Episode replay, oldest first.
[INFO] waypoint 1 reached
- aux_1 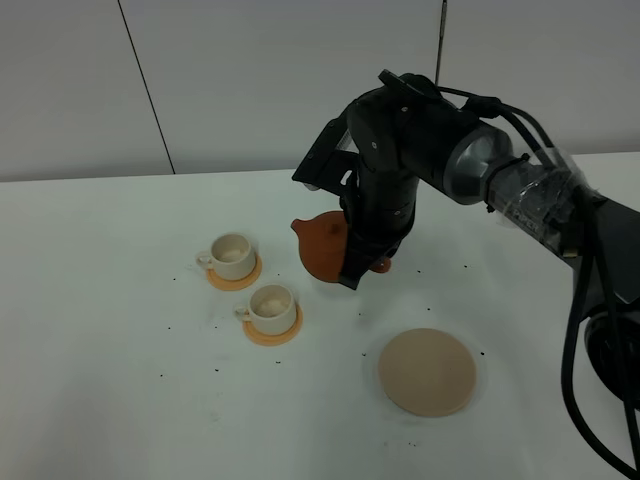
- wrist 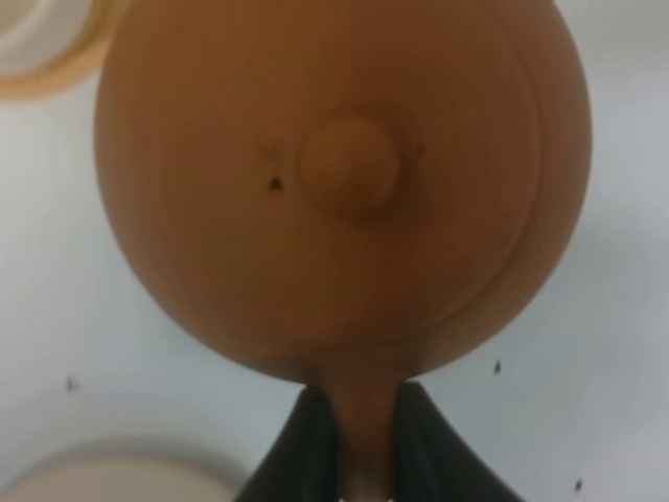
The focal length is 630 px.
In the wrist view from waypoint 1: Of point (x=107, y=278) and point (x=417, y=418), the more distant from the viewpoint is point (x=107, y=278).
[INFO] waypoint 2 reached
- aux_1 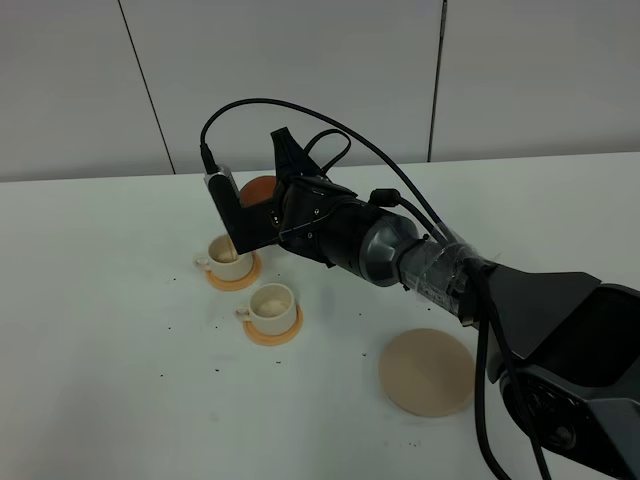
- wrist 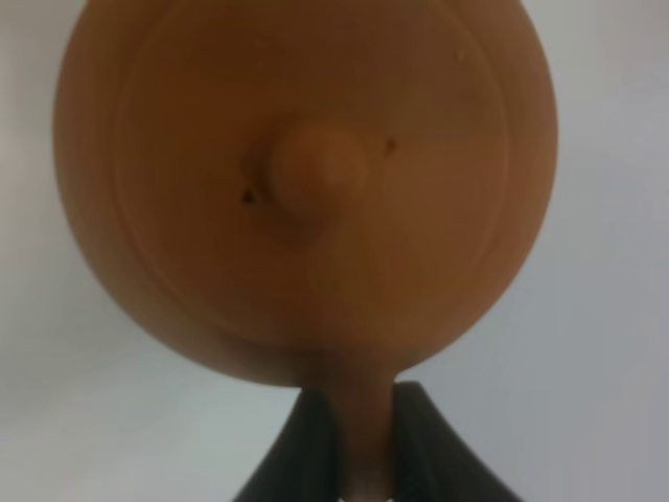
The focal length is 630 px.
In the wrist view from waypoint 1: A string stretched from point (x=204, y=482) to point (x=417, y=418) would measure 136 mm.
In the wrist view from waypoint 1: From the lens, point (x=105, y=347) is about 196 mm away.
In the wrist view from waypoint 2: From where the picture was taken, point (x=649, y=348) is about 294 mm away.
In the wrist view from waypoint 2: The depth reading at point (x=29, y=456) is 176 mm.
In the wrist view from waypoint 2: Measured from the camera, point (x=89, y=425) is 190 mm away.
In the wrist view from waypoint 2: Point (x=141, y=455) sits 212 mm from the camera.
